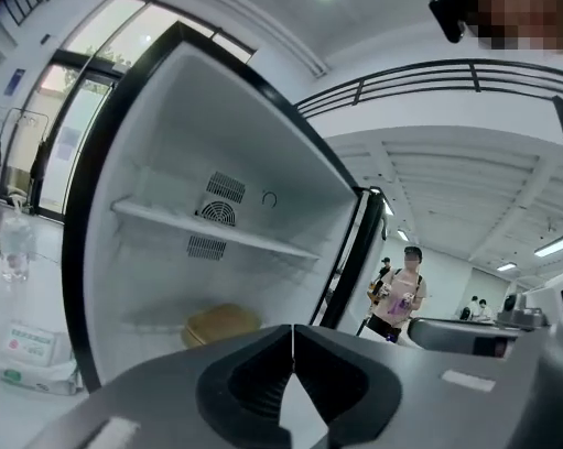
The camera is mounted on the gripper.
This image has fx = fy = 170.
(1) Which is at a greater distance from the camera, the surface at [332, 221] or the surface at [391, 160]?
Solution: the surface at [391, 160]
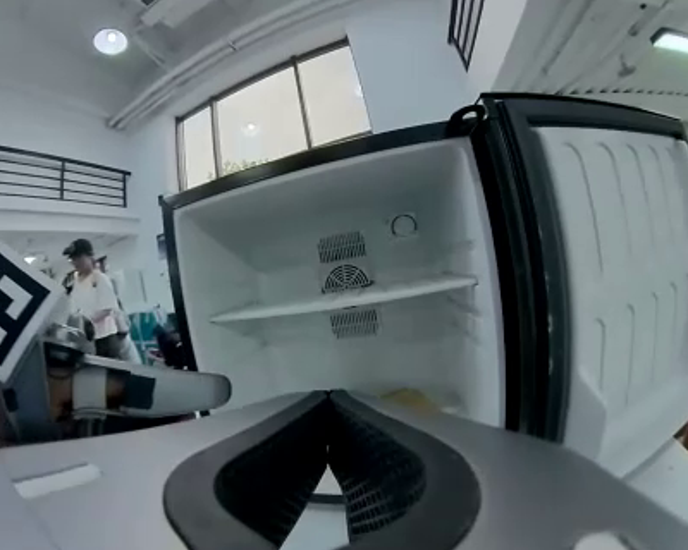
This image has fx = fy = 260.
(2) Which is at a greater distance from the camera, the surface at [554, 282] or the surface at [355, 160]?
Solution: the surface at [355, 160]
